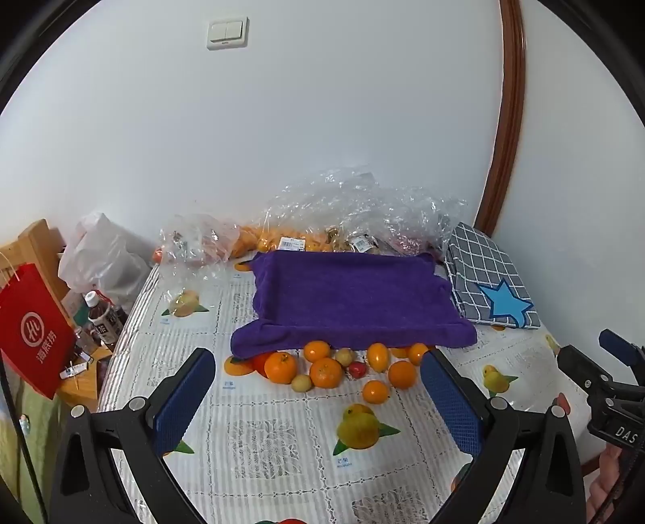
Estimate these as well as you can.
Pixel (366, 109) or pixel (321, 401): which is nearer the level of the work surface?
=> It's pixel (321, 401).
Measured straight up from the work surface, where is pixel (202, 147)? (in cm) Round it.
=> It's 23 centimeters up.
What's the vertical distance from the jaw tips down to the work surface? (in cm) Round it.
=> I'd estimate 19 centimeters.
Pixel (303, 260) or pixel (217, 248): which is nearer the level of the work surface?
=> It's pixel (303, 260).
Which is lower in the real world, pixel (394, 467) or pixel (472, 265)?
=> It's pixel (394, 467).
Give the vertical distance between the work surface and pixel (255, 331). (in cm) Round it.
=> It's 3 centimeters up.
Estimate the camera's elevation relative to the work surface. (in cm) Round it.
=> It's 29 centimeters up.
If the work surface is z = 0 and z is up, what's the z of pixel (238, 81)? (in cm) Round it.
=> It's 39 centimeters up.
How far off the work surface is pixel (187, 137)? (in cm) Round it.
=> It's 26 centimeters up.
